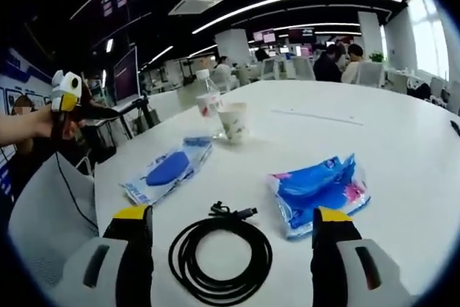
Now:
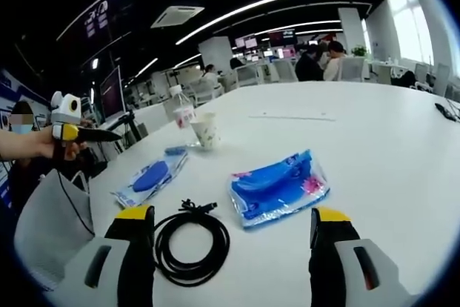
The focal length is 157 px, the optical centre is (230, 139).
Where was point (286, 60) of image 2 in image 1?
[304, 58]
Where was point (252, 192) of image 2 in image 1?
[298, 197]
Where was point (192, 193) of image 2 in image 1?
[222, 193]
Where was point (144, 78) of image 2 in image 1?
[158, 66]
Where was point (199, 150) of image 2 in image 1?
[224, 143]
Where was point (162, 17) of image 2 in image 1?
[180, 4]
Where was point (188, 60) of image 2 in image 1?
[204, 50]
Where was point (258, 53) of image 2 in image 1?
[274, 49]
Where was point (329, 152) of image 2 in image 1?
[363, 158]
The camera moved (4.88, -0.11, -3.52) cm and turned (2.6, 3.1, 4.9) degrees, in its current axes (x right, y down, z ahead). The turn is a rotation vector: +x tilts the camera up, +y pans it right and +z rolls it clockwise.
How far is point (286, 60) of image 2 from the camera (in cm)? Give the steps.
Same point in image 1: (304, 58)
Lens distortion: too large to triangulate
Depth by eye ≈ 178.2 cm
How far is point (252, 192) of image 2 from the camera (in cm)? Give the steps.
Same point in image 1: (298, 197)
Lens distortion: too large to triangulate
Depth by eye ≈ 20.0 cm
